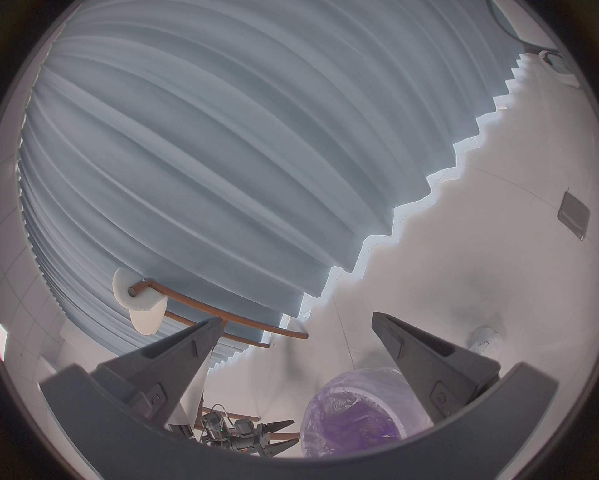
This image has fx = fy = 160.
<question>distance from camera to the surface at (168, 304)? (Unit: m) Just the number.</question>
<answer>0.617</answer>
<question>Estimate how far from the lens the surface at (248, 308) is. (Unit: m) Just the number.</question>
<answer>0.796</answer>
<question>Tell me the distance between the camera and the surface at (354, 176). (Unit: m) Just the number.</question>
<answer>0.457</answer>
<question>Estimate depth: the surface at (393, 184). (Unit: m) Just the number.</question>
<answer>0.500</answer>
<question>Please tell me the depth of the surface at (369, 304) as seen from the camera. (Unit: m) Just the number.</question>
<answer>0.518</answer>
